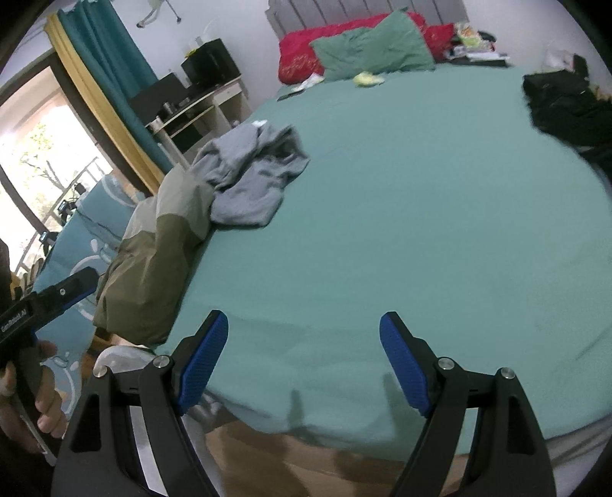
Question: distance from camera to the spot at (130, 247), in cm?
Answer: 40.6

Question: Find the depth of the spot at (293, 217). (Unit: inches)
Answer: 14.4

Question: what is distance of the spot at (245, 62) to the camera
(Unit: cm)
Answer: 149.9

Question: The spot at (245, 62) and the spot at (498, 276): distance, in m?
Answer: 2.272

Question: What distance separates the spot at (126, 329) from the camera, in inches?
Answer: 11.3

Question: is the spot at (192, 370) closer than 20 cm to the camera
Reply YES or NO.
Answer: YES

